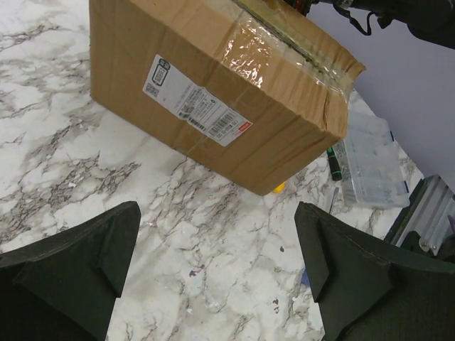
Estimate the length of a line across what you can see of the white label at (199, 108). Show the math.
True size ≈ 12.3 cm
Endpoints: (149, 72), (238, 136)
Size in the image = √((238 - 149)² + (136 - 72)²) = 110 px
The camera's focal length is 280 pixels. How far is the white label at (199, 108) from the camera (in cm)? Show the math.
Distance from the camera = focal length × true size / size in the image = 280 × 12.3 / 110 = 31.3 cm
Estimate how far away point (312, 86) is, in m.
0.290
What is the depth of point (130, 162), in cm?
39.9
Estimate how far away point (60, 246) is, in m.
0.086
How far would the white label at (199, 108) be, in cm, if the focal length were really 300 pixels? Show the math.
Distance from the camera = focal length × true size / size in the image = 300 × 12.3 / 110 = 33.5 cm
